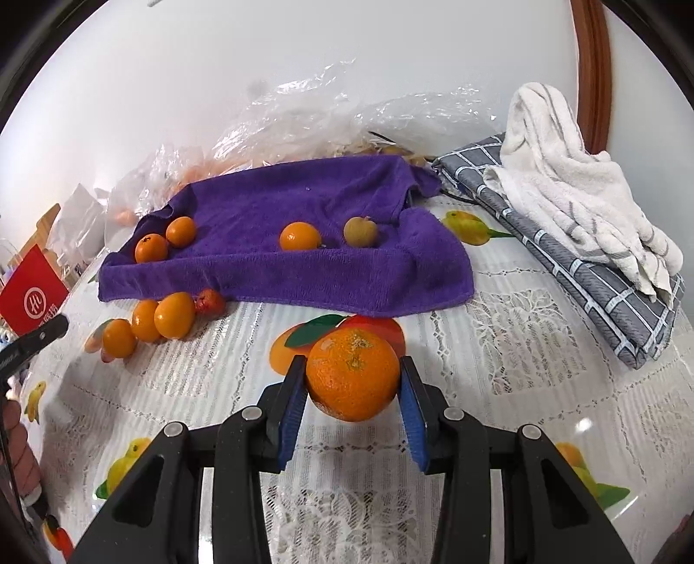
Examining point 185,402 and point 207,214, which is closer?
point 185,402

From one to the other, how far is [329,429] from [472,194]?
0.27 metres

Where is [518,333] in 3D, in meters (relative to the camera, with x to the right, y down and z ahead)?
(0.109, 0.025, 0.149)

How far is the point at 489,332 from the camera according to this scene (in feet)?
0.50

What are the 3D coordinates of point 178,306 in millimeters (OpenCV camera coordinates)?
(-127, 9, 166)

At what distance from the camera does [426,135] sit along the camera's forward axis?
310mm

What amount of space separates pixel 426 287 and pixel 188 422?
175mm

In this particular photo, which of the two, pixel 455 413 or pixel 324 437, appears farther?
pixel 324 437

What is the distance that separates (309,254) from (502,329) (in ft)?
0.44

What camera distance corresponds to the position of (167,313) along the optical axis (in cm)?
16.0

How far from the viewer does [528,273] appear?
18.5 centimetres

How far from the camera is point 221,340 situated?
17.2 centimetres

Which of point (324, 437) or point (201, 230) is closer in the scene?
point (324, 437)

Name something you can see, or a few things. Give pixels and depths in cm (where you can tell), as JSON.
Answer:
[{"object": "folded grey checked cloth", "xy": [598, 277]}, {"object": "rumpled white striped towel", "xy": [564, 182], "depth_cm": 17.0}, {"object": "purple towel", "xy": [303, 269], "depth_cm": 17.2}, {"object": "table", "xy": [498, 313], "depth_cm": 16.3}, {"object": "small red fruit", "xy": [210, 301], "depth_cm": 17.7}, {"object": "dull green-brown round fruit", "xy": [359, 231], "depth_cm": 20.4}]

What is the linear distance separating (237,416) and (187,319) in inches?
5.21

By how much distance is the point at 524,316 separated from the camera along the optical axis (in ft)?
0.52

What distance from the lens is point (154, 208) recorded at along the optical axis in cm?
33.7

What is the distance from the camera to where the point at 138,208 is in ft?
1.12
